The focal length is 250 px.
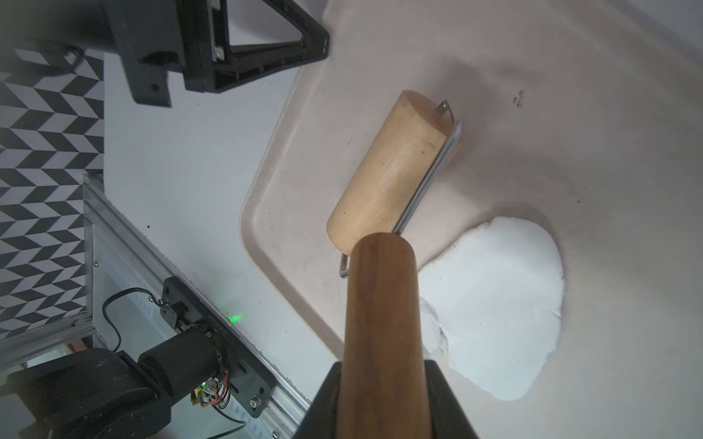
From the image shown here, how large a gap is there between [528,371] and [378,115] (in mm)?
197

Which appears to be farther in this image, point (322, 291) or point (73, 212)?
point (73, 212)

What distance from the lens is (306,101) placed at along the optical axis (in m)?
0.196

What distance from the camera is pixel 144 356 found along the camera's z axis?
0.911 ft

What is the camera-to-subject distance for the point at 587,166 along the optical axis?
13.5 centimetres

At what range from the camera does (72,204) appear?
1.369 ft

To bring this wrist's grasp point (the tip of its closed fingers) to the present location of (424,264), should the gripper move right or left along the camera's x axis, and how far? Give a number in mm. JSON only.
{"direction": "right", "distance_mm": 42}

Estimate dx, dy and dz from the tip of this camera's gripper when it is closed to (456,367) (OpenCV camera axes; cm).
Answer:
(6.9, 5.1, 9.6)

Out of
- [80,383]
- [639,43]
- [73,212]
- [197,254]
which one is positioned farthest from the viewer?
[73,212]

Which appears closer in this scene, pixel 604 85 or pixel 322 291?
pixel 604 85

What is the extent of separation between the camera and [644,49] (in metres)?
0.118

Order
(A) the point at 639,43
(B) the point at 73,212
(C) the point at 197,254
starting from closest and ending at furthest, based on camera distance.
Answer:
(A) the point at 639,43 < (C) the point at 197,254 < (B) the point at 73,212

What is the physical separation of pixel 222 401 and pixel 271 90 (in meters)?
0.375

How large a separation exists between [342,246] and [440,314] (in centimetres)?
9.2

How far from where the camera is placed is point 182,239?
316 mm

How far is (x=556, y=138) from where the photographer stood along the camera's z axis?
0.138 m

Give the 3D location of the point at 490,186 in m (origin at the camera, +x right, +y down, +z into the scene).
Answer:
(0.082, -0.024, 0.156)

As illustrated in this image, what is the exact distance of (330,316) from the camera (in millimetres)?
234

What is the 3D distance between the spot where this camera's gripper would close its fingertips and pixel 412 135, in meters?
0.097

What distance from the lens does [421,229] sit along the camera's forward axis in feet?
0.587

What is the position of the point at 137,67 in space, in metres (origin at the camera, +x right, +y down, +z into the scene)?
(-0.113, -0.075, 0.124)

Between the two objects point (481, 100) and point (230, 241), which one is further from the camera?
point (230, 241)

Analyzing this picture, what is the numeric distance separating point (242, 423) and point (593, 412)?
395mm

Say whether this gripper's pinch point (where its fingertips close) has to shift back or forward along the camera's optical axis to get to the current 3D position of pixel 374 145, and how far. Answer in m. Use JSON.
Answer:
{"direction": "forward", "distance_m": 0.040}

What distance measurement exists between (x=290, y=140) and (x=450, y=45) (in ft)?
0.442

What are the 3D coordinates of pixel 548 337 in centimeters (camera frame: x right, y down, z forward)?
(12.2, 6.8, 16.1)

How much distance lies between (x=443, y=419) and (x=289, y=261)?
0.198 m
